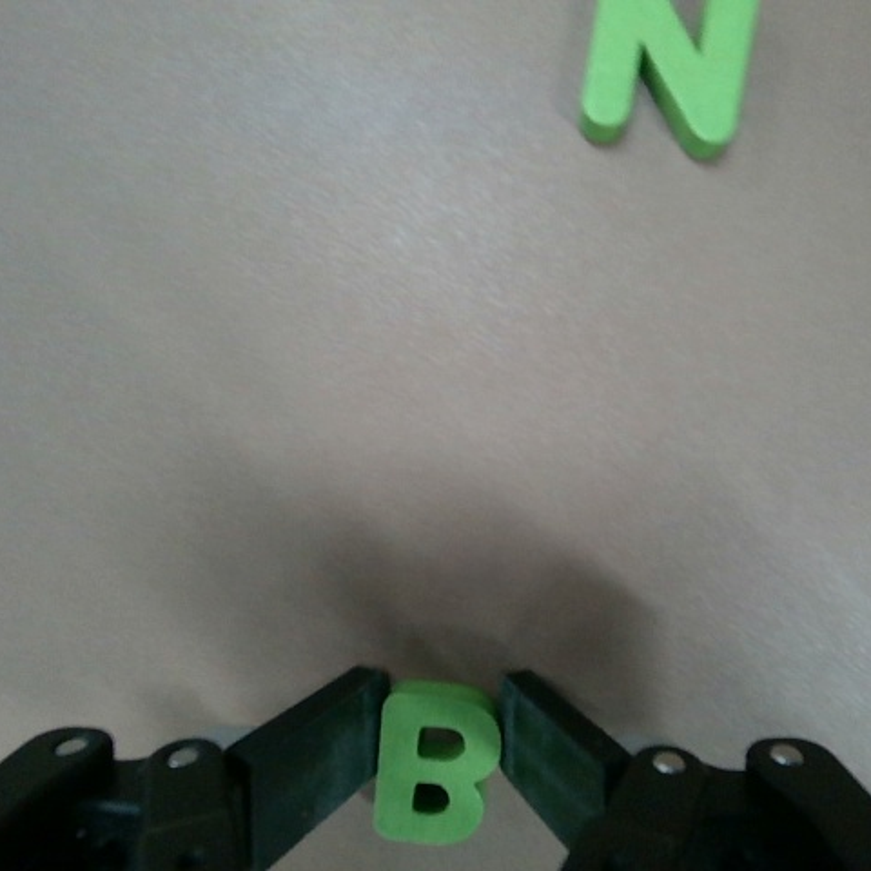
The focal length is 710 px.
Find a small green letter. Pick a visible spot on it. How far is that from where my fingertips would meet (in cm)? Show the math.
Where the fingertips would meet: pixel (444, 709), depth: about 16.4 cm
Small green letter: pixel (641, 37), depth: about 13.2 cm
Ahead = object depth - fingertip depth = 13.2 - 16.4 = -3.2 cm
Right of the fingertips: about 3.9 cm
Down from the fingertips: about -13.9 cm
Total distance = sqrt(ahead^2 + right^2 + down^2) = sqrt((-3.2)^2 + 3.9^2 + (-13.9)^2) = 14.8 cm
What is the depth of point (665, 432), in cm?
14.4
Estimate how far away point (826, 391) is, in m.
0.143
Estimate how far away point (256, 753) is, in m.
0.112
